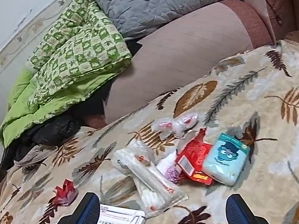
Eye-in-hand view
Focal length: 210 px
The white paper slip located at [121, 221] lies at roughly 12.4in from the camera.
Going straight from the light blue tissue pack located at [227, 159] to the crumpled red wrapper located at [65, 193] covers 13.8in.
Of the two, the crumpled red wrapper located at [65, 193] and the light blue tissue pack located at [227, 159], the one nearest the camera is the light blue tissue pack.
The red packet located at [195, 159] lies at roughly 12.9in from the camera.
The physical width of the light blue tissue pack located at [227, 159] comes out to 2.2in.
